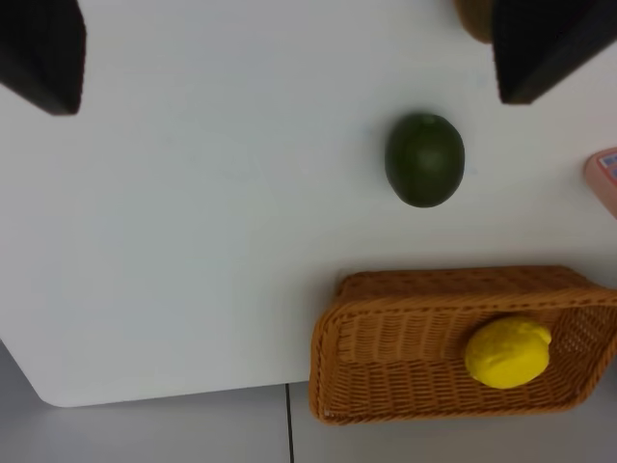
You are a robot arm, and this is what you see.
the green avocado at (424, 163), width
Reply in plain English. 57 mm, roughly.
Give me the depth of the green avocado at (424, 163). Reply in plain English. Maybe 410 mm.
